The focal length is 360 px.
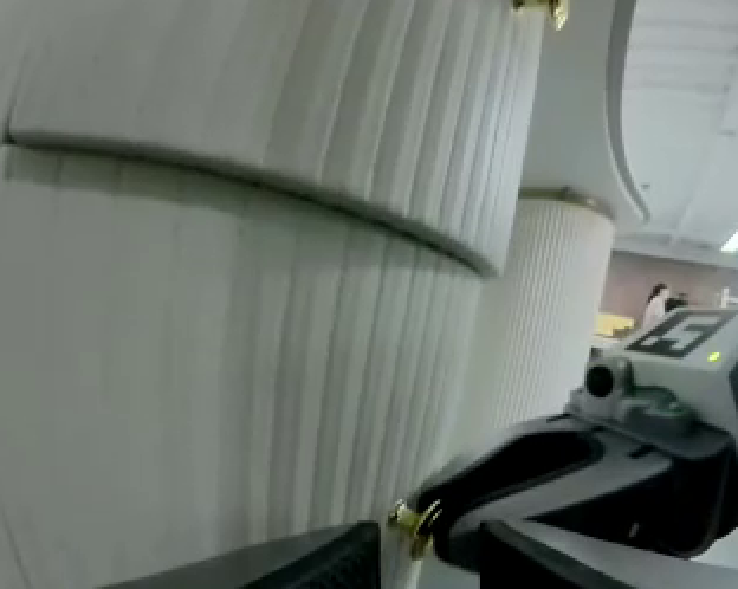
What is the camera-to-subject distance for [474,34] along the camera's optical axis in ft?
0.332

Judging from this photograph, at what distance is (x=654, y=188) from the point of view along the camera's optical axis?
374.6 cm

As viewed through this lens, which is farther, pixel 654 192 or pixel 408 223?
pixel 654 192

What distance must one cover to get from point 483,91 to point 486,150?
0.065ft

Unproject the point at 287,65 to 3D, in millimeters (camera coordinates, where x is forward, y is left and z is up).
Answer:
(74, 19, 50)

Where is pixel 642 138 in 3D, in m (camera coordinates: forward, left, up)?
(2.939, -2.684, 1.708)

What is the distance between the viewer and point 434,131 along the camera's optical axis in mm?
98

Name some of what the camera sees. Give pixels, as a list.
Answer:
- knob (410, 521)

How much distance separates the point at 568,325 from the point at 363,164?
2.255 feet

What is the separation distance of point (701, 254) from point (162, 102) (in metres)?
7.106

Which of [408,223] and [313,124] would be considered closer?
[313,124]

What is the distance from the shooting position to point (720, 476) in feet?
0.331

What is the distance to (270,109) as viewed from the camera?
2.91 inches

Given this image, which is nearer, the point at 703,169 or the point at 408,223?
the point at 408,223

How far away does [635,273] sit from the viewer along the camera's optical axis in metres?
5.237

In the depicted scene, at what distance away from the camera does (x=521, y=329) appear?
651 millimetres

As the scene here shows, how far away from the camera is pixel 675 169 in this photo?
3143mm

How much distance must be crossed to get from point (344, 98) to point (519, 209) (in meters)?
0.671
